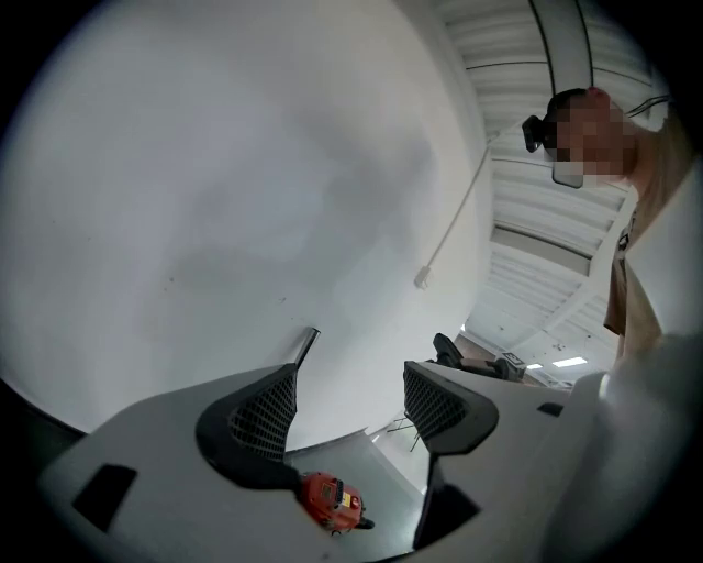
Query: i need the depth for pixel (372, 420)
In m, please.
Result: 1.372
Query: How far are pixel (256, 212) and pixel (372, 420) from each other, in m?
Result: 1.919
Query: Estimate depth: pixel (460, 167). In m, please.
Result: 0.681
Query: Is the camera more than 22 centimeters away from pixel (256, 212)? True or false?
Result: true
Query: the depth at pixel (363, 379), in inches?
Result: 32.8
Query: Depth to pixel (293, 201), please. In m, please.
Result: 0.329
